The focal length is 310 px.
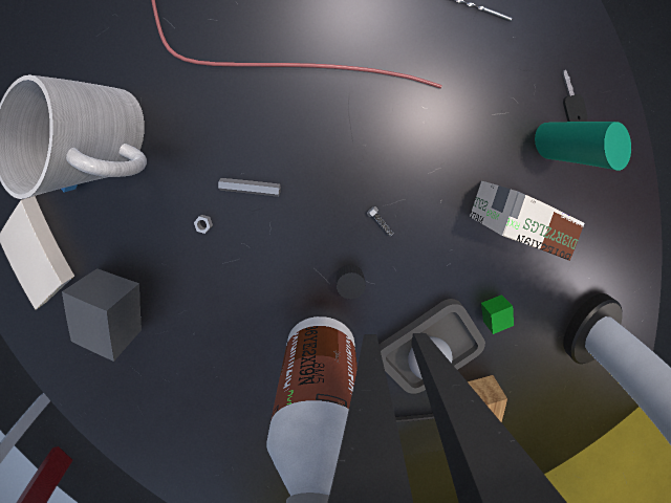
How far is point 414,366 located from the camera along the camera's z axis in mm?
252

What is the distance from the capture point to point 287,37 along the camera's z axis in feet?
0.644

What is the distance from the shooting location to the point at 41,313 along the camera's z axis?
0.909ft

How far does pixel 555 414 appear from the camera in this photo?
1.110 feet

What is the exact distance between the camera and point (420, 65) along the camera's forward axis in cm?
20.4

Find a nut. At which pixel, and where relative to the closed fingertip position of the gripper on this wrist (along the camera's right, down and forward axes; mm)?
(199, 226), offset (-140, -62, 96)

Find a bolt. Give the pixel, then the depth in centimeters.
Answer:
(380, 220), 23.8 centimeters

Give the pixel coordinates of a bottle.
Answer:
(311, 407)

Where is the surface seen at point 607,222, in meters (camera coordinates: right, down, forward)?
(0.291, -0.031, 0.245)

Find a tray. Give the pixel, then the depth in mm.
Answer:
[435, 324], 273 mm

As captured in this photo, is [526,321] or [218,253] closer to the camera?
[218,253]

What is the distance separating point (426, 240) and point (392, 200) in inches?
1.74

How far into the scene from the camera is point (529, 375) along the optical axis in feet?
1.004

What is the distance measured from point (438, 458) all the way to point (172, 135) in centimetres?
49.0

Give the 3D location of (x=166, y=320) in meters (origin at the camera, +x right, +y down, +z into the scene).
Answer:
(-0.168, 0.068, 0.274)

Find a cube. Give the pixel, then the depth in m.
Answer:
[497,313], 0.249 m

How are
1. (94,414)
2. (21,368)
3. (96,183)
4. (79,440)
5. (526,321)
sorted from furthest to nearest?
(79,440), (21,368), (94,414), (526,321), (96,183)

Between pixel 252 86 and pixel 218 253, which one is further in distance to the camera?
pixel 218 253

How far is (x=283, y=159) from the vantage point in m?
0.228

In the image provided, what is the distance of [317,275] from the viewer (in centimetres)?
25.9

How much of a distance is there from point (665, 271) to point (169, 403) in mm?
2103

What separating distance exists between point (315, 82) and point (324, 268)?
0.148 meters

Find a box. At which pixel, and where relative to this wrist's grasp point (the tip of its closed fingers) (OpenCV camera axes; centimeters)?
[526, 220], offset (10.2, -6.3, 4.0)
